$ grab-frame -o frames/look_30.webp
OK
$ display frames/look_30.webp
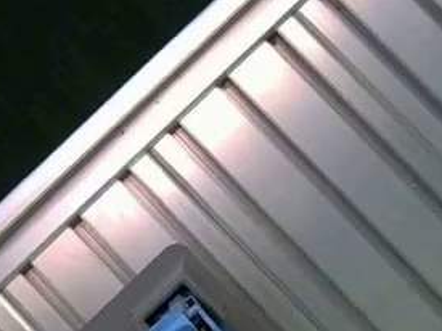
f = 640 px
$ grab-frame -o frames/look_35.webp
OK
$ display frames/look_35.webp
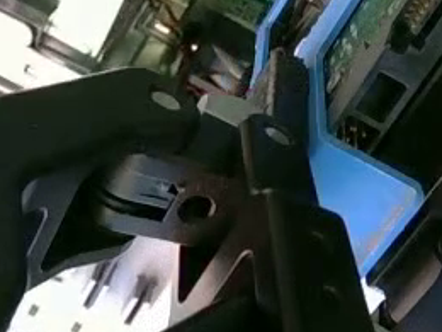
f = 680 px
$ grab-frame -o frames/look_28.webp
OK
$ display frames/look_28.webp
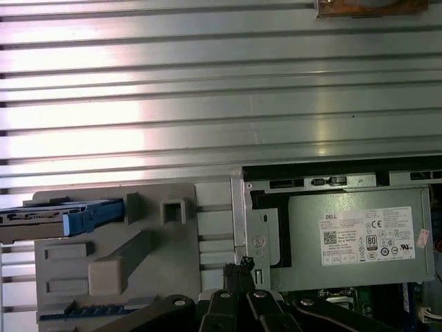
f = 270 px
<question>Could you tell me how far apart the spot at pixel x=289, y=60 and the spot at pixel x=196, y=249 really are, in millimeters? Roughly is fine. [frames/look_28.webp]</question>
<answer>The distance from the spot at pixel x=289, y=60 to the spot at pixel x=196, y=249 is 291 millimeters.</answer>
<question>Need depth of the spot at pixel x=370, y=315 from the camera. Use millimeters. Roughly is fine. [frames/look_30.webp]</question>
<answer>The camera sees the spot at pixel x=370, y=315 at a depth of 370 millimeters.</answer>
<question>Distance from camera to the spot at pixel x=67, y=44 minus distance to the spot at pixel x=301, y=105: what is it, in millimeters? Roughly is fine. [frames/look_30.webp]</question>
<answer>The distance from the camera to the spot at pixel x=67, y=44 exceeds that to the spot at pixel x=301, y=105 by 810 millimeters.</answer>
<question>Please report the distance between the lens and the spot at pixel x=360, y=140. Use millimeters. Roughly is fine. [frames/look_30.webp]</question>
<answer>The spot at pixel x=360, y=140 is at a depth of 382 millimeters.</answer>
